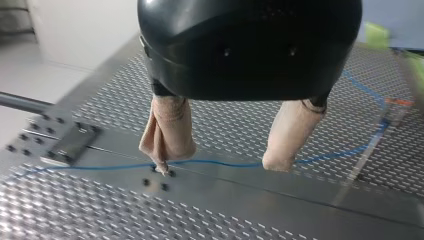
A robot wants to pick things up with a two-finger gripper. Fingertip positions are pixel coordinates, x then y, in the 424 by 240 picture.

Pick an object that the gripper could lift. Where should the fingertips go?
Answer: [[376, 110], [406, 121]]

